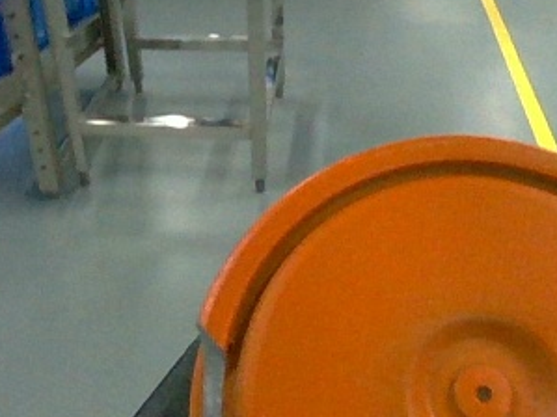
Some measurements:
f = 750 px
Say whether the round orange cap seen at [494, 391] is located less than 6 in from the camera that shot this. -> Yes
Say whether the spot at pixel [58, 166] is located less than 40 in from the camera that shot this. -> No
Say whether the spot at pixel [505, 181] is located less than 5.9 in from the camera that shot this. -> Yes
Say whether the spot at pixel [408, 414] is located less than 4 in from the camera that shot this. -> Yes
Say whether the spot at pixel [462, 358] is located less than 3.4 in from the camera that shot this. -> Yes
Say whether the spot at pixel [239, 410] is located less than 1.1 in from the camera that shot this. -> No
